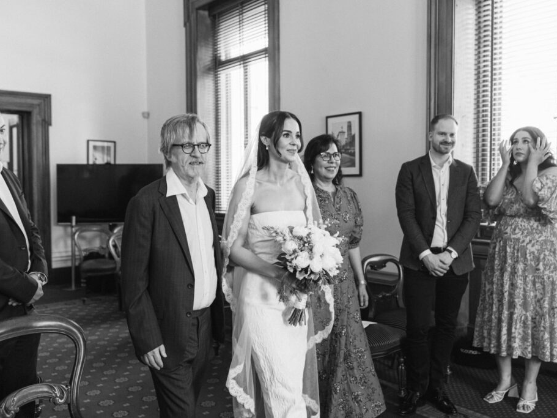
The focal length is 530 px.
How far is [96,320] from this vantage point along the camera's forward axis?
19.8 feet

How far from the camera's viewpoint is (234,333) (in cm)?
246

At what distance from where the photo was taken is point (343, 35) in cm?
522

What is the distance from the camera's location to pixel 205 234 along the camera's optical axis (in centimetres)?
222

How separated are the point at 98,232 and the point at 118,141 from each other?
1483 mm

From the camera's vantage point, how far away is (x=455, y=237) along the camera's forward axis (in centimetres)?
336

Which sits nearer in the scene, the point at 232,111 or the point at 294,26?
the point at 294,26

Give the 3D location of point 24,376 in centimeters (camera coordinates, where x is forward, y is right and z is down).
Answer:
(262, -125, 82)

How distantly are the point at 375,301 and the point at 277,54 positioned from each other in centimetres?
328

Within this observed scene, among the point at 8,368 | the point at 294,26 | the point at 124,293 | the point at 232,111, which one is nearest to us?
the point at 124,293

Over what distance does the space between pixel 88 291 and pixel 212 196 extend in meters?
5.60

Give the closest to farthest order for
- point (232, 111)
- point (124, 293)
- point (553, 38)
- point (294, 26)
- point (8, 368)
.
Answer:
point (124, 293)
point (8, 368)
point (553, 38)
point (294, 26)
point (232, 111)

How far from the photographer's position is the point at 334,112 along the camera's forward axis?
535 cm

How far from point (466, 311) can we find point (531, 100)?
5.88 ft

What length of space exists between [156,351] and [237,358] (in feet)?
1.55

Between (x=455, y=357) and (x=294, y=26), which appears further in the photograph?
(x=294, y=26)

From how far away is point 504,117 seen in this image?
4.35 meters

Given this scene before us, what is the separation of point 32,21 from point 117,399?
19.7 feet

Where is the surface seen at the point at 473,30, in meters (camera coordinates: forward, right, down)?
(4.50, 1.66, -1.52)

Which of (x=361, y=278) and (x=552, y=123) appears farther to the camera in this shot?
(x=552, y=123)

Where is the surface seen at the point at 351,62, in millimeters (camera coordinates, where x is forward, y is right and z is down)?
(5140, 713, -1419)

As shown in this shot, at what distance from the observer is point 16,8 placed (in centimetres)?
742

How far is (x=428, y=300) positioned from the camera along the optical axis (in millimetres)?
3360
